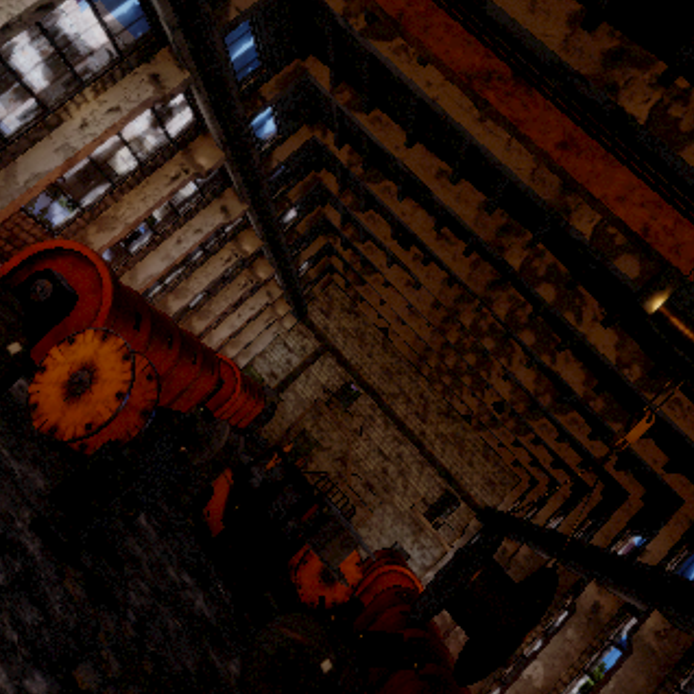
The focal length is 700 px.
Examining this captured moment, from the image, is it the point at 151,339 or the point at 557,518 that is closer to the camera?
the point at 151,339

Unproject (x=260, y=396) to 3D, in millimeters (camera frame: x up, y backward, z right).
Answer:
(-2351, -37975, -4549)

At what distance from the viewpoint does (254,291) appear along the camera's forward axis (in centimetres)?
3730

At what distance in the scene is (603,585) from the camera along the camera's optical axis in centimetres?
2239

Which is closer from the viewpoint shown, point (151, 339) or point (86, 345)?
point (86, 345)

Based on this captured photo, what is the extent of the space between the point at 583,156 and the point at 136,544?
9227 mm

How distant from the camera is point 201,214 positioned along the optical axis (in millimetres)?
24329

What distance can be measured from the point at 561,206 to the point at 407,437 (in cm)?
3200

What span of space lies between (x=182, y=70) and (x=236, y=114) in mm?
3247

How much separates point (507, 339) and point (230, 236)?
11.8 metres

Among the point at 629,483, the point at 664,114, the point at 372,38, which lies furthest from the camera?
the point at 629,483

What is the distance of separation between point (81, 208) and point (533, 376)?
17821 millimetres

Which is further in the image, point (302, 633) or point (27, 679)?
point (302, 633)

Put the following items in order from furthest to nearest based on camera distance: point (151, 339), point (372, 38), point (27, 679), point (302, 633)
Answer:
point (151, 339) → point (372, 38) → point (302, 633) → point (27, 679)

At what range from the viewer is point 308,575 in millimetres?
20459

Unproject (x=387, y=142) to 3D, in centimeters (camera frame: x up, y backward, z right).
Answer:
(602, -1988, 120)

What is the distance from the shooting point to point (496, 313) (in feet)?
77.8

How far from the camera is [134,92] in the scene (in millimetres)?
15293

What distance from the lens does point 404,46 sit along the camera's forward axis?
605 inches

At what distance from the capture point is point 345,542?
14678 mm

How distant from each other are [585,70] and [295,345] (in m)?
37.0

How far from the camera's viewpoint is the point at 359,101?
20.1m

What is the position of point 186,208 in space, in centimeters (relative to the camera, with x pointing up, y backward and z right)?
(482, -2365, -556)
